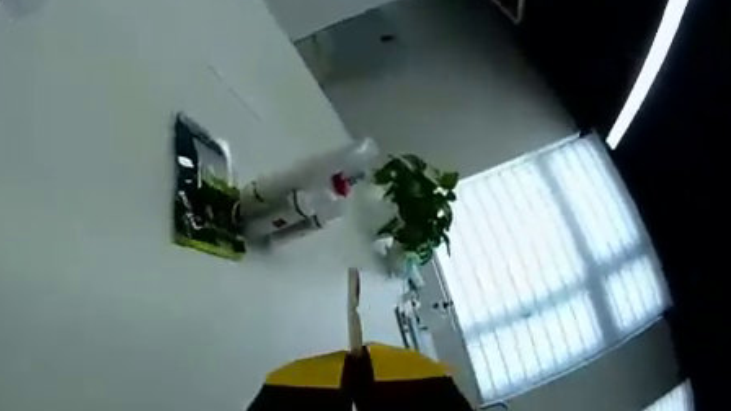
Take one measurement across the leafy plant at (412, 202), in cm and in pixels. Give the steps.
Physical size ≈ 35.5 cm
Endpoints: (406, 249), (419, 159)
Size in pixels = √((419 − 406)² + (249 − 159)²) = 91 px
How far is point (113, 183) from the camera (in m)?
0.230
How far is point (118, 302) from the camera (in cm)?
19.5
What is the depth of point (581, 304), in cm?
209.1
